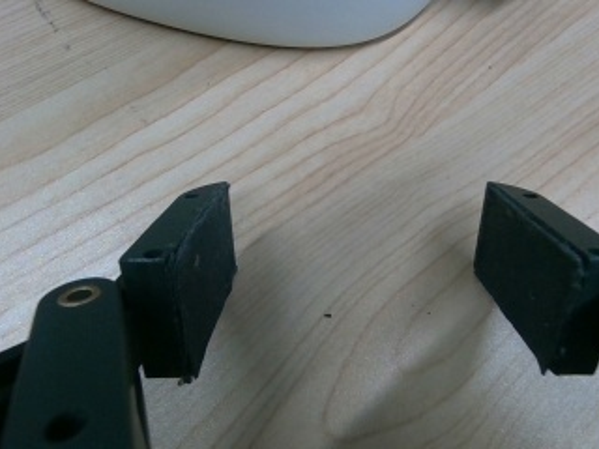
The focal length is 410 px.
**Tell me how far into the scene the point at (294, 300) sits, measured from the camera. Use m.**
0.103 metres

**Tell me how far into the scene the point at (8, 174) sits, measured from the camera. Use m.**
0.124 metres

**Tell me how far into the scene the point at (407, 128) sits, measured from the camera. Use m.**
0.124 metres

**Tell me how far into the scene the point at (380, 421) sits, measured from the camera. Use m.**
0.089 metres

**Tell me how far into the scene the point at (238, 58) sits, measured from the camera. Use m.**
0.140 metres

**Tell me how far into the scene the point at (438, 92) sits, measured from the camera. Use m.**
0.130 metres

